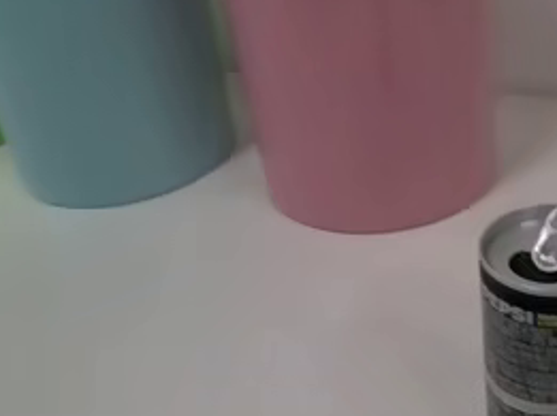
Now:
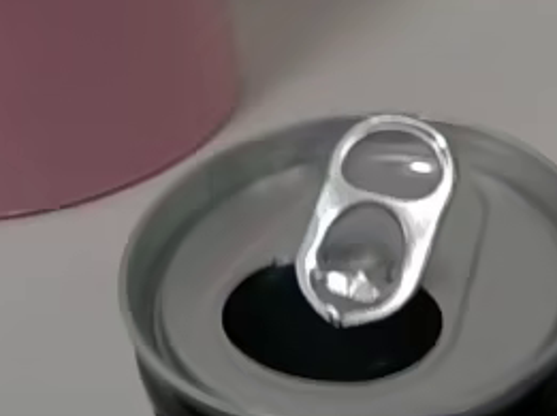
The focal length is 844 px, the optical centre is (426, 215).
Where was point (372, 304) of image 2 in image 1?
[554, 265]
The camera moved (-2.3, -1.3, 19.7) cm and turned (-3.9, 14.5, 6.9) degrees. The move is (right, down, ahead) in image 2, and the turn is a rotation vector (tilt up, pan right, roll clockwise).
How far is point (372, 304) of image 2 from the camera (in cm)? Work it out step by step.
Same point in image 1: (554, 265)
Lens distortion: small
Corrected for the turn = (554, 265) rotated by (3.9, -14.5, -6.9) degrees = (341, 204)
Parallax in y = 204 - 304 = -100 px
Pixels from centre = 204 - 215 = -11 px
Depth = (focal length * move down - pixels from centre * move ahead) / parallax = (844 * (-1.3) - (-11) * 19.7) / (-100) = (-1097.2 - (-216.7)) / (-100) = -880.5 / (-100) = 8.8 cm
